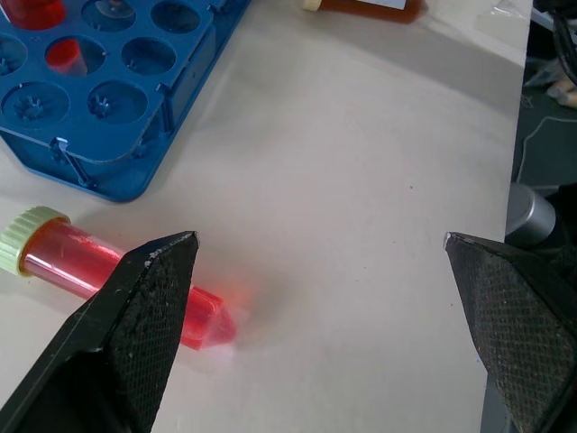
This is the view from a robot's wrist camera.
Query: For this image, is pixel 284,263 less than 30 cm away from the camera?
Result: Yes.
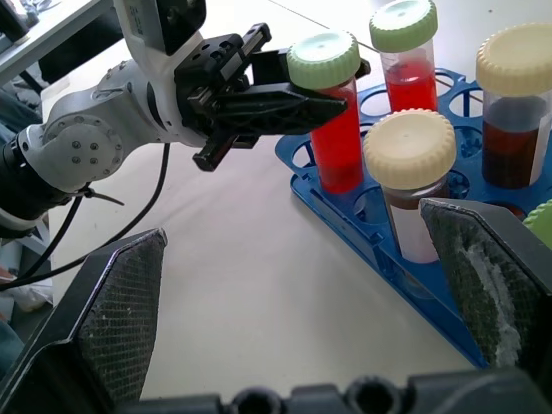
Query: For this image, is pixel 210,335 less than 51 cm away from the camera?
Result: Yes.
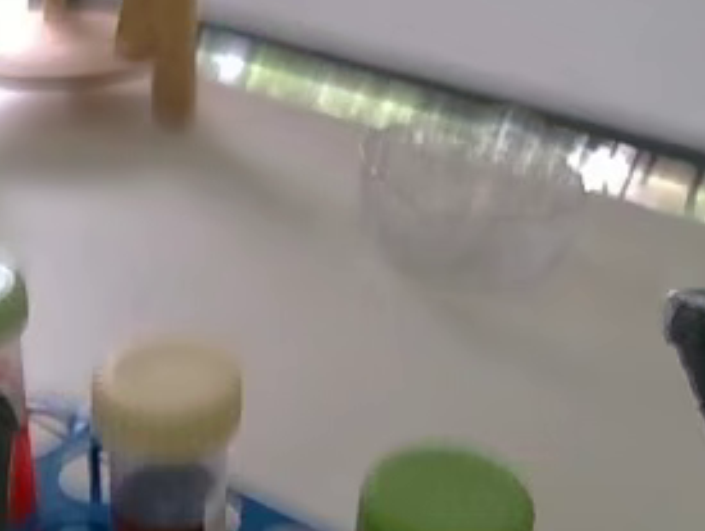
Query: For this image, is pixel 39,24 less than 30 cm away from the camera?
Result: No.
